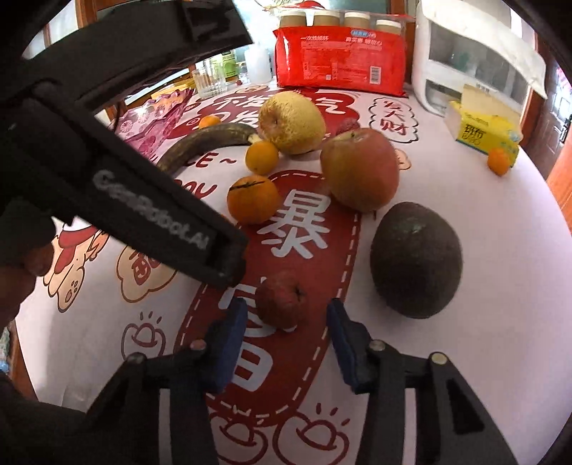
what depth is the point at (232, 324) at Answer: 93 millimetres
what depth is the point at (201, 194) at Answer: 206 millimetres
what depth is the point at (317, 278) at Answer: 143 millimetres
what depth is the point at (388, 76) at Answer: 319 millimetres
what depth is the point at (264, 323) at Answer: 129 millimetres
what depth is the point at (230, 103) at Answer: 376 millimetres
